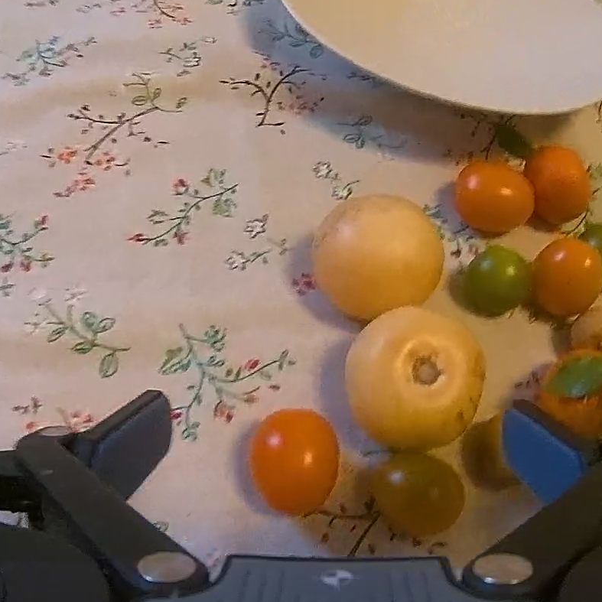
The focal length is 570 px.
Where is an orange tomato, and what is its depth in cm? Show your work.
Pixel: (293, 461)
Endpoints: (246, 462), (340, 462)
Span in pixels = 340 - 246 = 94 px
Physical span ≈ 3.1 cm
Distance = focal length × physical span / span in pixels = 570 × 3.1 / 94 = 18.8 cm
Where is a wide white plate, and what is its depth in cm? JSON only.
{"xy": [446, 7], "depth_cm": 34.0}
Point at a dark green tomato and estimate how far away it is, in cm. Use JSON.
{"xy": [419, 492], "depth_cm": 17.6}
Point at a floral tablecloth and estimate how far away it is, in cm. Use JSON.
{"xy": [86, 146], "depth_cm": 25.2}
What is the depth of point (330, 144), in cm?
27.5
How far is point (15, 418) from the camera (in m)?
0.19
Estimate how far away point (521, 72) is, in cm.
30.4
